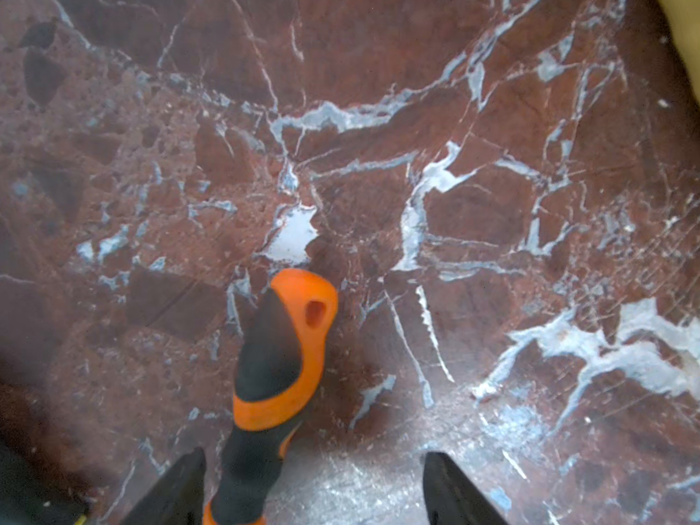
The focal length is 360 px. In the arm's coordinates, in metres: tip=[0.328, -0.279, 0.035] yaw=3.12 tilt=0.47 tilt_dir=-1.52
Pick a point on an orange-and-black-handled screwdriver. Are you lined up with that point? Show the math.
Orange-and-black-handled screwdriver: at (279, 370)
Spot straight below the gripper: (313, 429)
Gap right in the picture ≈ -0.009 m
Gap up in the picture ≈ 0.026 m
Picture right, in the arm's axes = (cos(yaw), sin(yaw)) = (cos(3.12), sin(3.12)) = (-1.000, 0.022)
Picture up, in the arm's axes = (-sin(yaw), cos(yaw)) = (-0.022, -1.000)
Move = gap right · picture right + gap up · picture up = -0.009 · (-1.000, 0.022) + 0.026 · (-0.022, -1.000) = (0.008, -0.026) m
New position = tip + move = (0.328, -0.279) + (0.008, -0.026) = (0.336, -0.305) m
Length of the move = √(0.008² + (-0.026)²) = 0.027 m
Lined up (within 0.02 m)? 0.027 ≥ 0.02, so no
